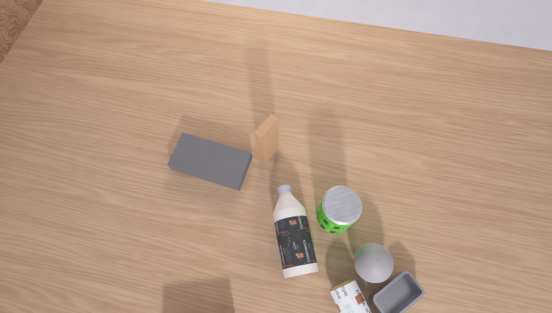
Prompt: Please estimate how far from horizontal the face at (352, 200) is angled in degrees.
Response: 0°.

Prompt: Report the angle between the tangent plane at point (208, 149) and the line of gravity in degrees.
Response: 90°.

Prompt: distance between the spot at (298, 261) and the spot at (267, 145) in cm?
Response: 23.9 cm.

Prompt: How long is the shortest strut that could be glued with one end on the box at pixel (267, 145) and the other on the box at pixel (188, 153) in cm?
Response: 1.6 cm.

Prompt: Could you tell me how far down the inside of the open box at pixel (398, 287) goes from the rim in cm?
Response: 3.0 cm.

